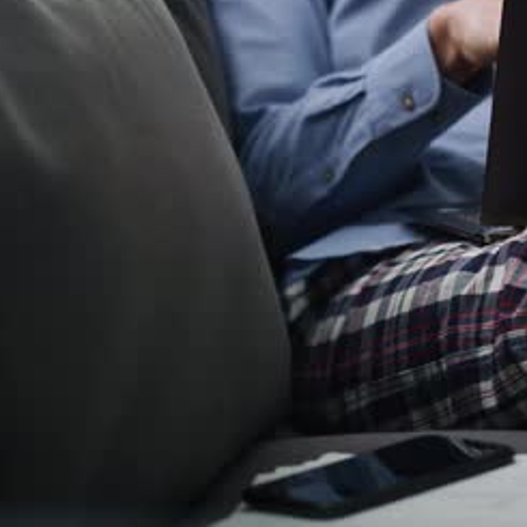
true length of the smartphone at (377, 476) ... 14.8 cm
